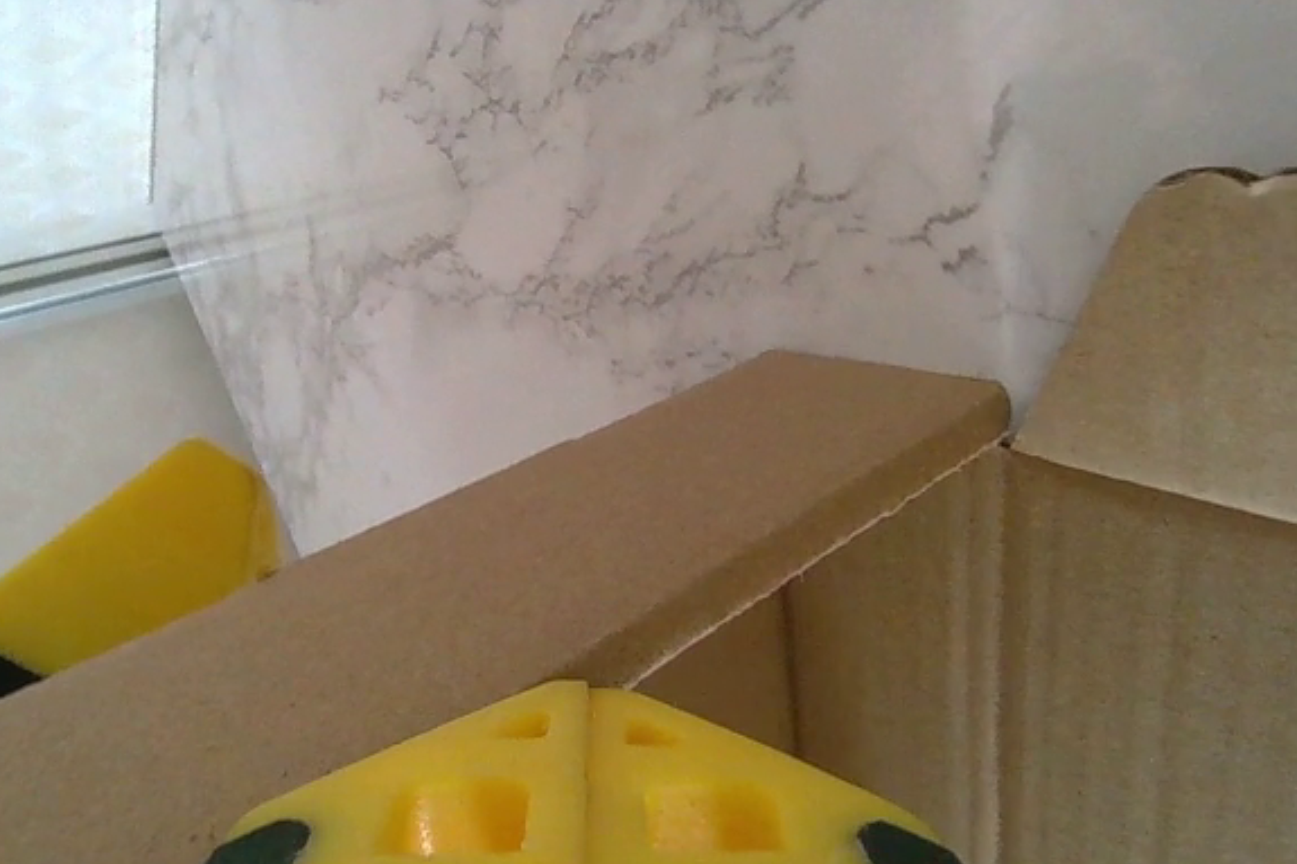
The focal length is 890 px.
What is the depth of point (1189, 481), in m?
0.114
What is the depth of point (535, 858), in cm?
6.0
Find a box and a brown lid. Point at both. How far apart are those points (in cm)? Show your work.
Box: at (1036, 637), depth ~ 14.3 cm
Brown lid: at (1176, 382), depth ~ 11.2 cm
Gap in the image plane ~ 4.1 cm
Depth gap = 14.3 - 11.2 = 3.1 cm
Total distance = sqrt(gap in the image plane**2 + depth gap**2) = sqrt(4.1**2 + 3.1**2) = 5.1 cm
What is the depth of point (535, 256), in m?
0.240
